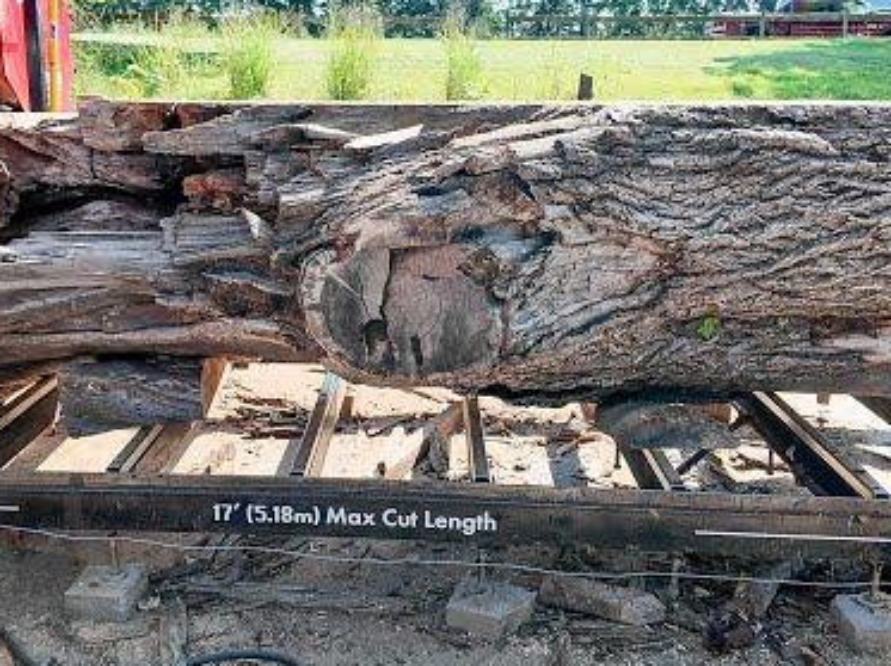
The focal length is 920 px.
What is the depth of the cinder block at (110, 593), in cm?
331.6
